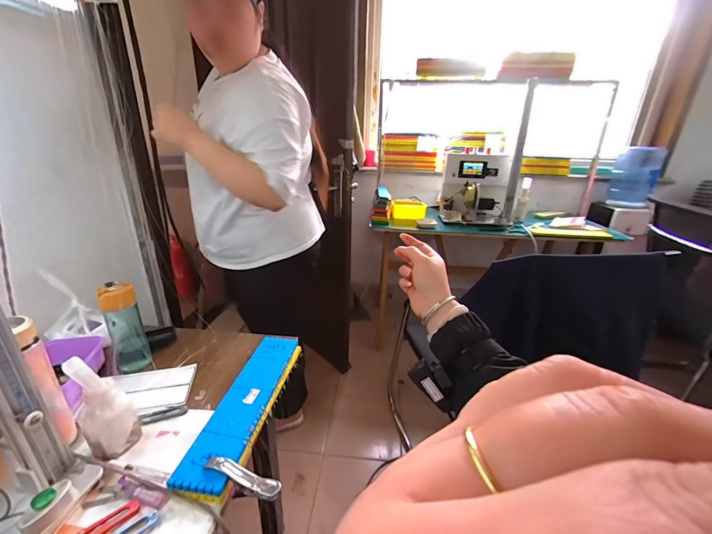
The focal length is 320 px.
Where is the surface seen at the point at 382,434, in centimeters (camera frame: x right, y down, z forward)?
(12.3, 78.2, 149.7)

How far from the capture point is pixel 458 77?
1.457 m

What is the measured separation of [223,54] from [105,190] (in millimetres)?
518

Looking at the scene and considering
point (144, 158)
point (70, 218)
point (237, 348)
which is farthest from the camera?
point (144, 158)

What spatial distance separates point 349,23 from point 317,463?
1.562 meters

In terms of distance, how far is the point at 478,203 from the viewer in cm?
161.0

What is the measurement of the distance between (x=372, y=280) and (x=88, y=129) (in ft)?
5.501

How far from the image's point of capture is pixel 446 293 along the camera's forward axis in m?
0.464

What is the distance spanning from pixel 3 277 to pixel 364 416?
134.2 centimetres

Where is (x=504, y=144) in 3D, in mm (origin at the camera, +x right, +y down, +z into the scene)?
(818, -677, 1769)

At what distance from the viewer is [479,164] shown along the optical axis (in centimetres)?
159.5

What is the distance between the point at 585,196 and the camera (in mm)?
1826

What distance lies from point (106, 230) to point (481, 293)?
1064mm

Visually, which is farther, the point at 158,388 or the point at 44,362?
the point at 158,388

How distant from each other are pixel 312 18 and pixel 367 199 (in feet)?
3.253

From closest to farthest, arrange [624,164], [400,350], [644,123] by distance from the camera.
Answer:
[400,350] < [644,123] < [624,164]

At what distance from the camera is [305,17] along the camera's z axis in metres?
1.220

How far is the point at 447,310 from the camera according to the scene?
1.459 feet

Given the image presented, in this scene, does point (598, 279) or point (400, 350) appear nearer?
point (598, 279)

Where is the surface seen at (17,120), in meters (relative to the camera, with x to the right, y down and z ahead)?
(-0.738, -0.319, 0.700)

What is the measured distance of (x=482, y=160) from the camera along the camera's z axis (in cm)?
158.2

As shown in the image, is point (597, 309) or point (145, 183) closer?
point (597, 309)

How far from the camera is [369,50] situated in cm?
180.2
